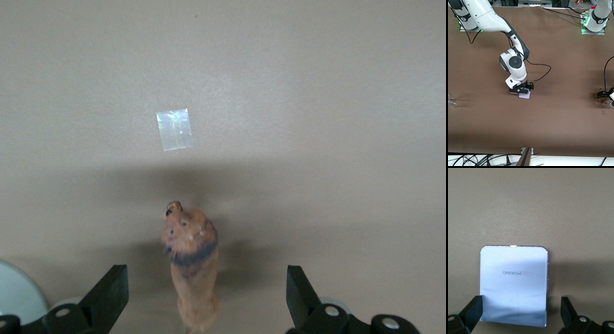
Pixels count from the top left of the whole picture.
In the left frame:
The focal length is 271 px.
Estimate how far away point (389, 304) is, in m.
0.25
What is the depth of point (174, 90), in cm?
20.8
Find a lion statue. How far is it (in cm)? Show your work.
Location: (192, 268)
Endpoints: (170, 270), (218, 259)
Apparent span = √((218 − 170)² + (270 − 259)²) = 49 px
Actual span ≈ 3.0 cm
Distance from the camera = focal length × actual span ÷ apparent span = 271 × 3.0 ÷ 49 = 16.6 cm
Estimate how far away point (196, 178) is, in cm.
21.8
